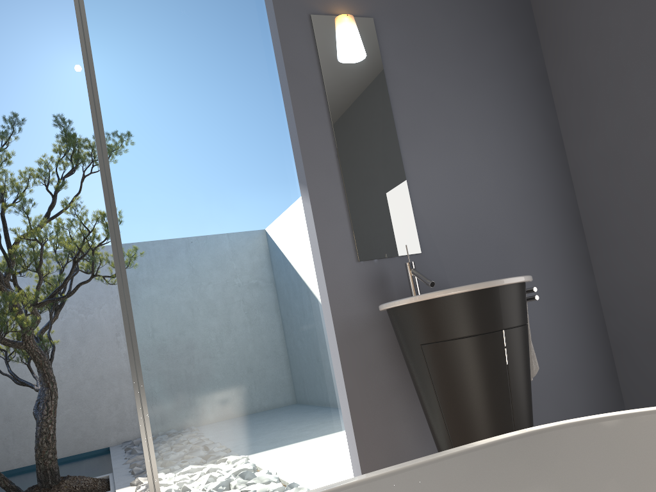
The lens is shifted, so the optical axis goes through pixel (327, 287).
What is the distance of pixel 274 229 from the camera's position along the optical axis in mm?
2722

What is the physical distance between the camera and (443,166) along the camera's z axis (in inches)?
118

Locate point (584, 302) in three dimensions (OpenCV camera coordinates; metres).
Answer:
(1.46, 0.09, 3.22)

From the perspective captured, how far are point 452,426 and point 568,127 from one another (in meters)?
2.05

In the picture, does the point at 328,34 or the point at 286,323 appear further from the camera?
the point at 328,34

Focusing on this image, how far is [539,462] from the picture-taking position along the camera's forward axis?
40.3 inches

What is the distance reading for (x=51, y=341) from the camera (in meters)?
5.12

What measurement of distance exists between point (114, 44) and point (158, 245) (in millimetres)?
944

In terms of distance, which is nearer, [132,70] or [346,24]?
[132,70]

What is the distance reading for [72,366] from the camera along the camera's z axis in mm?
7614

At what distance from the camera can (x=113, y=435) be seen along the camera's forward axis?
767 cm

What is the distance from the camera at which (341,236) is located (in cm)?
272

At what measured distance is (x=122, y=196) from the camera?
8.14 ft

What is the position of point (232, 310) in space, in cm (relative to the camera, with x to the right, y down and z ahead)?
(-44, 11, 258)

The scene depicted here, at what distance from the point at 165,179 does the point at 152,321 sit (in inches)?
25.4

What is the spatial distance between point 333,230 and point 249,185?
0.46m

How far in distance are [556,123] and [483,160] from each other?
62cm

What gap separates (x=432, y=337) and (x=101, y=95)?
1.79 meters

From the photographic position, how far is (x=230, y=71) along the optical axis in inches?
109

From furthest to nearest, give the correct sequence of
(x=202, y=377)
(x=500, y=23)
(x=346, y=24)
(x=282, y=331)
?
(x=500, y=23), (x=346, y=24), (x=282, y=331), (x=202, y=377)

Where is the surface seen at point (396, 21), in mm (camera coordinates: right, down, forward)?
(366, -1424, 3038)

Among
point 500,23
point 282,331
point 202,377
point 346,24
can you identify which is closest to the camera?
point 202,377

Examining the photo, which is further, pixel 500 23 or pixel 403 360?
pixel 500 23
